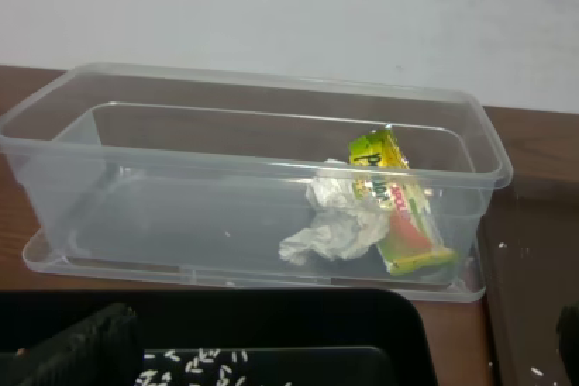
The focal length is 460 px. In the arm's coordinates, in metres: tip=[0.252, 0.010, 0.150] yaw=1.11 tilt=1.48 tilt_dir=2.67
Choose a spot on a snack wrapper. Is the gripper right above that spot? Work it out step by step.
Snack wrapper: at (412, 250)
Spot straight below the gripper: below the picture
Gap right in the picture ≈ 0.055 m
Gap up in the picture ≈ 0.167 m
Picture right, in the arm's axes = (cos(yaw), sin(yaw)) = (cos(1.11), sin(1.11)) = (0.445, 0.896)
Picture up, in the arm's axes = (-sin(yaw), cos(yaw)) = (-0.896, 0.445)
Move = gap right × picture right + gap up × picture up = 0.055 × (0.445, 0.896) + 0.167 × (-0.896, 0.445) = (-0.125, 0.124) m
Target = tip + move = (0.252, 0.010) + (-0.125, 0.124) = (0.127, 0.134) m
Length of the move = √((-0.125)² + 0.124²) = 0.176 m
Lined up (within 0.02 m)? 0.176 ≥ 0.02, so no
